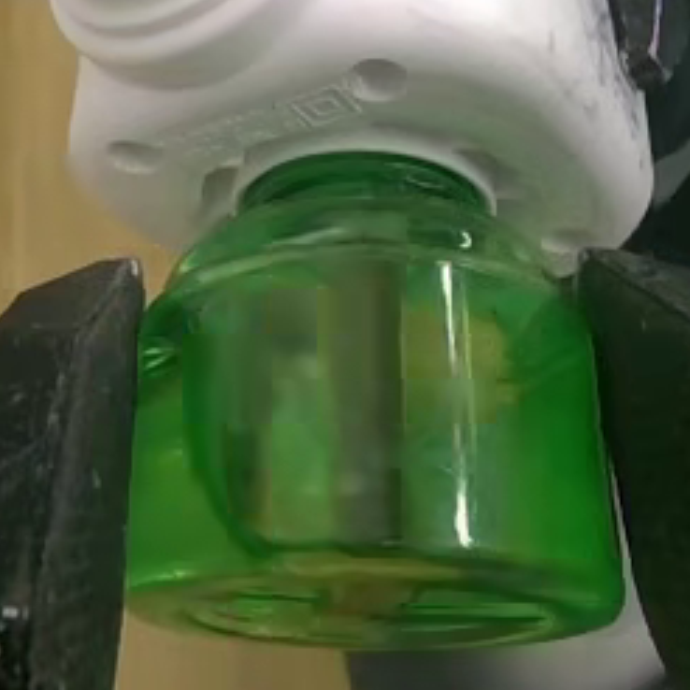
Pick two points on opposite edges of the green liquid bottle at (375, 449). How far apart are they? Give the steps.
Actual size ≈ 4.6 cm
Endpoints: (375, 152), (375, 649)
Size in pixels = 649 − 152 = 497 px
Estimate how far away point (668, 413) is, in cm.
8.0
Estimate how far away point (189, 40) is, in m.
0.09
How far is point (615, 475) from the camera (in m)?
0.09
